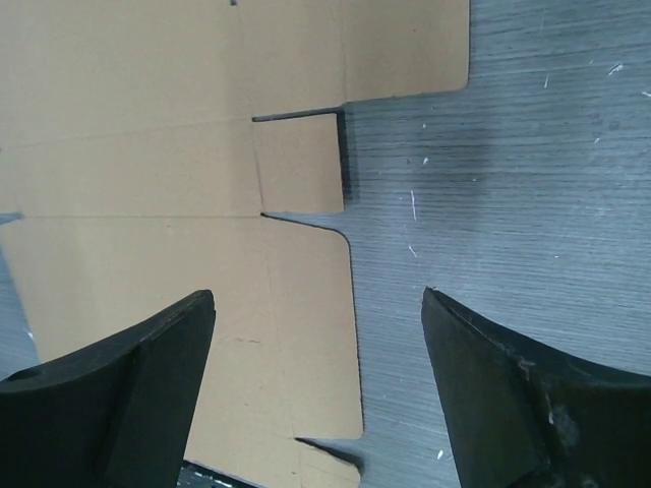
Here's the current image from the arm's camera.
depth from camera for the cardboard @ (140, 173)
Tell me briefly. Approximately 29.0 centimetres.
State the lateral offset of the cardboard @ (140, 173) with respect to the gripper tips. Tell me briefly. 12.9 centimetres to the left, roughly.
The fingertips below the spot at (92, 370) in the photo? No.
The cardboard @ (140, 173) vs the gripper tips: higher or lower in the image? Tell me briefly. The cardboard @ (140, 173) is higher in the image.
